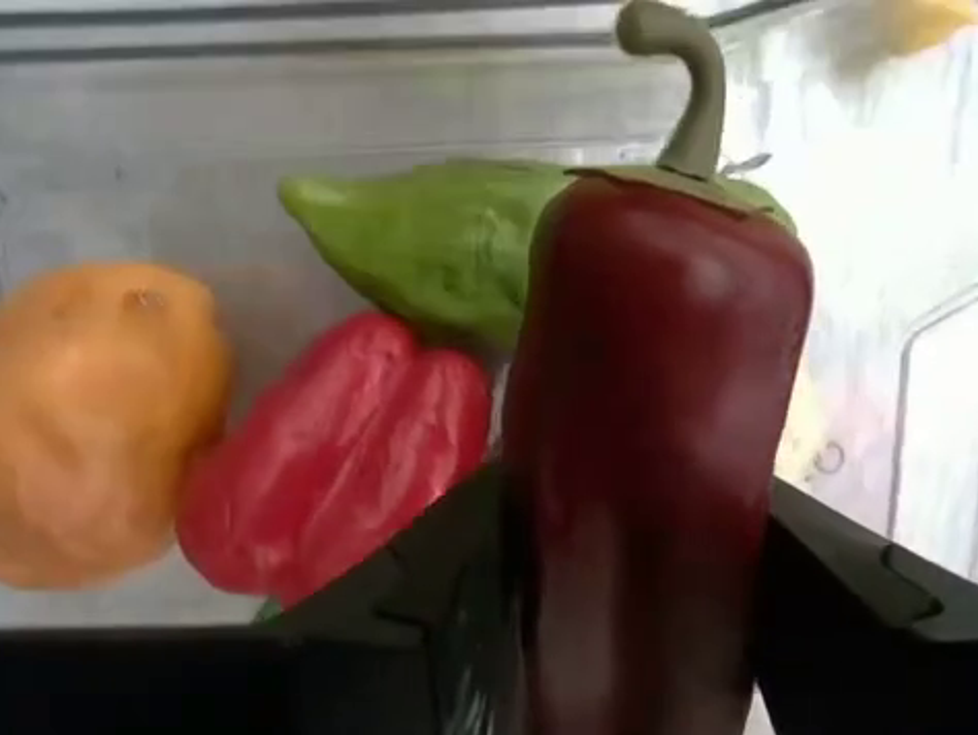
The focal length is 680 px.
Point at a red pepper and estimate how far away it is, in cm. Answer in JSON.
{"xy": [360, 436], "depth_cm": 16.1}
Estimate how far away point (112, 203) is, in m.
0.165
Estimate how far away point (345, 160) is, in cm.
16.6
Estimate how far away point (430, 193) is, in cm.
15.3
